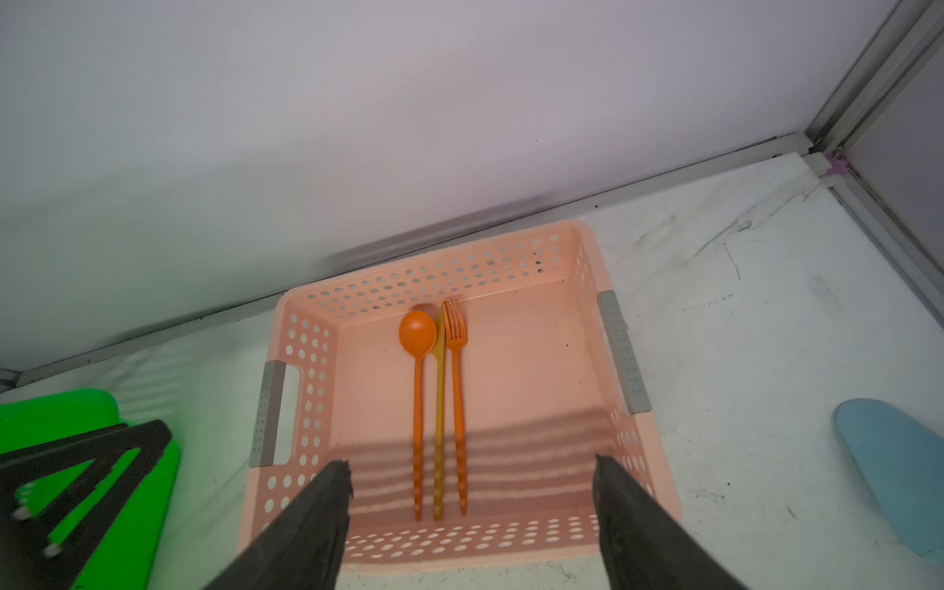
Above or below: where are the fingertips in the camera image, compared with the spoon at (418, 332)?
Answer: Below.
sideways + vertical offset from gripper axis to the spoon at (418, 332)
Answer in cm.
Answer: 4.5 left, then 10.2 down
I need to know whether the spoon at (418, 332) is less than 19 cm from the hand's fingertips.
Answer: No.
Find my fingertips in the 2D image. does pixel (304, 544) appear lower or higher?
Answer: Lower.
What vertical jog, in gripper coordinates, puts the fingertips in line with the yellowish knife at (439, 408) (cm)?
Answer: 15.1 down
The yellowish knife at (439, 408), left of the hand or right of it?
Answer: left
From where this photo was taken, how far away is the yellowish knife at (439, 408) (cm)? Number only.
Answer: 31.4
